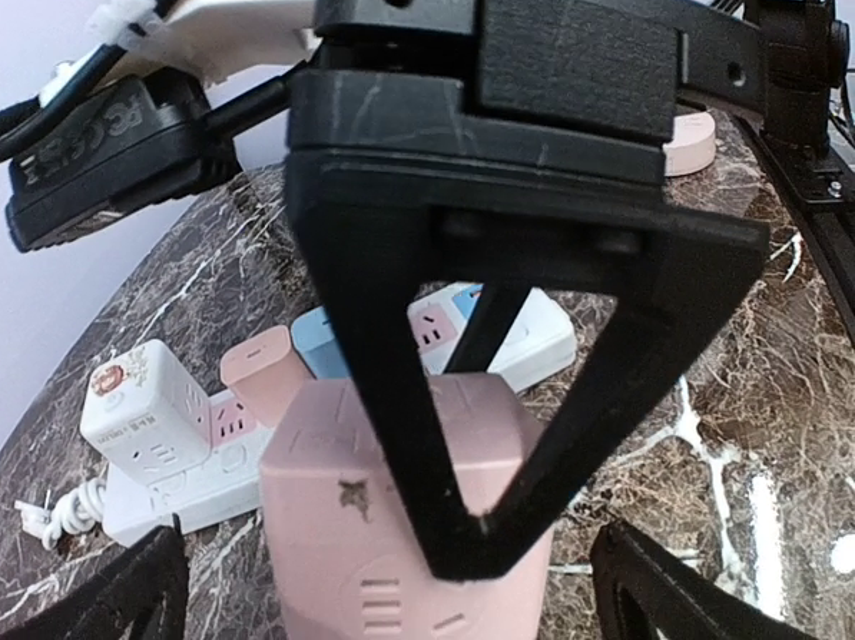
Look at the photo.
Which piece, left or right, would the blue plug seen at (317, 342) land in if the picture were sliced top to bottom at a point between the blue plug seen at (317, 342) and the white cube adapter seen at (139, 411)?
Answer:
right
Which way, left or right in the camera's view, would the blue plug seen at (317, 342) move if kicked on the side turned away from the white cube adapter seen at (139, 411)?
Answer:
left
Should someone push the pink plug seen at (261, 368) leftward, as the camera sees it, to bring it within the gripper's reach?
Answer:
no
